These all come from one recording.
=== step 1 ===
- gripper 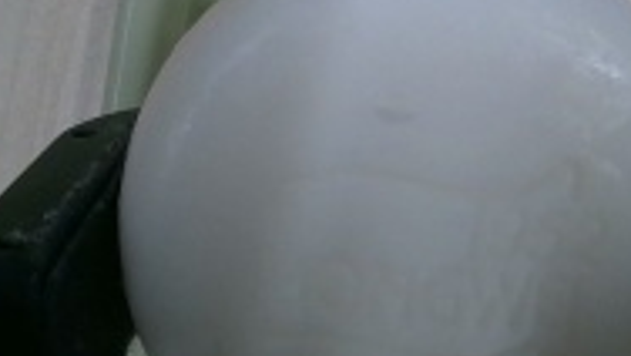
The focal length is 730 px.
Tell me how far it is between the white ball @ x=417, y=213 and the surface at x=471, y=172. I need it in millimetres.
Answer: 6
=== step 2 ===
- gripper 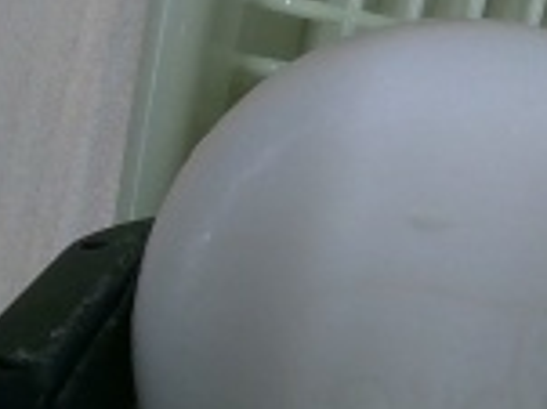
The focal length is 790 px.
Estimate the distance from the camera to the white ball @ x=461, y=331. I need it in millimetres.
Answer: 68
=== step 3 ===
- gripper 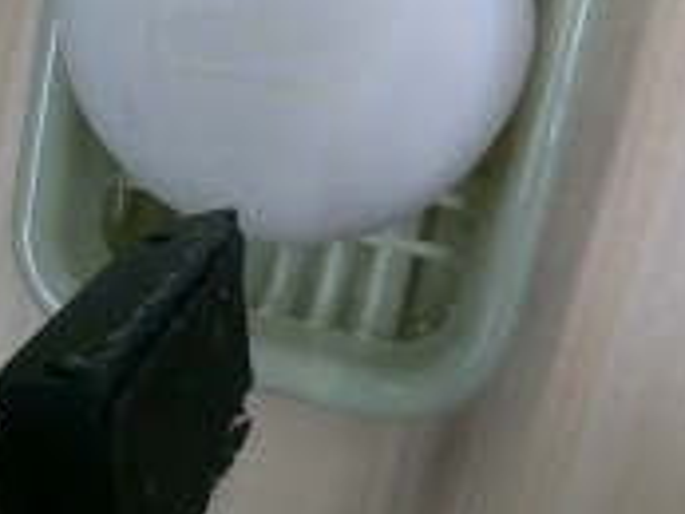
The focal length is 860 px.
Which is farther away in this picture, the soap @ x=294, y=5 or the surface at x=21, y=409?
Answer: soap @ x=294, y=5
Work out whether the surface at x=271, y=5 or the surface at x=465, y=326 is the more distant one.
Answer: surface at x=465, y=326
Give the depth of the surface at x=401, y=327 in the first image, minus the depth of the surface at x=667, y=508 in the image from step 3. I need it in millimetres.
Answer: -97
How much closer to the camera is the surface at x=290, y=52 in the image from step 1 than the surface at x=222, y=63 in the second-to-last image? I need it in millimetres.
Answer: 47
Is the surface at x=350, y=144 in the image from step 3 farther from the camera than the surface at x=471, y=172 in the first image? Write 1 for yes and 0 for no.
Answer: 1
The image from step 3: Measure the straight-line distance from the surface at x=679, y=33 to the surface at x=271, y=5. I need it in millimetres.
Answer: 82
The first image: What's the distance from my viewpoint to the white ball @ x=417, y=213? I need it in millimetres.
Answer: 70
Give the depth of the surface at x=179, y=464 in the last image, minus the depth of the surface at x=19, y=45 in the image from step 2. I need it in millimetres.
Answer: -59
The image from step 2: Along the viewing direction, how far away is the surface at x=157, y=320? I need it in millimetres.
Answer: 78
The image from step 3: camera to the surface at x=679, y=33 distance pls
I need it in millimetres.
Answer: 152
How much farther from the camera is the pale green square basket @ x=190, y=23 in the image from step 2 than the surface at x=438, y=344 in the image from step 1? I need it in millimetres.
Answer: 36
